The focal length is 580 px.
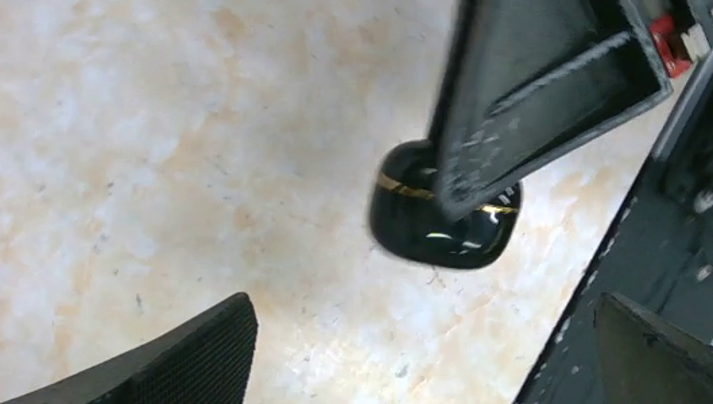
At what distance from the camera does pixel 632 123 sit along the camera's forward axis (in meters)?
0.401

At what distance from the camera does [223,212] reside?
343mm

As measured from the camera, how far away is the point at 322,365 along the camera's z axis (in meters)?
0.348

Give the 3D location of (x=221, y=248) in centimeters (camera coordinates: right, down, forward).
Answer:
(-7.5, 2.7, 34.2)

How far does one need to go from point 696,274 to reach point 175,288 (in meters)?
0.354

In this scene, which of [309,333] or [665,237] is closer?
[309,333]

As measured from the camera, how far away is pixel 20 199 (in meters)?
0.324

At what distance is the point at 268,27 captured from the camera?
0.356 m

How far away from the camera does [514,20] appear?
175mm

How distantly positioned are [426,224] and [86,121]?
0.221 meters

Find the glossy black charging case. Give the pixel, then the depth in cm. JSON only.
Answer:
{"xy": [437, 225], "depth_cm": 19.8}

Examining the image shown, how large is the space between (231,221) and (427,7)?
0.598ft

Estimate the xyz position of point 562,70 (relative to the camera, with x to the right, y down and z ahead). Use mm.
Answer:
(64, -41, 176)

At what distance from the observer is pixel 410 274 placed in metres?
0.362

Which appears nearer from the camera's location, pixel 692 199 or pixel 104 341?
pixel 104 341

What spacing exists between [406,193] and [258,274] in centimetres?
17.1

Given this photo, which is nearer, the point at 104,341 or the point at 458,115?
the point at 458,115

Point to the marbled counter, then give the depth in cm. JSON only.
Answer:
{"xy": [46, 113], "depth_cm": 33.0}

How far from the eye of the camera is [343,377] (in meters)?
0.350
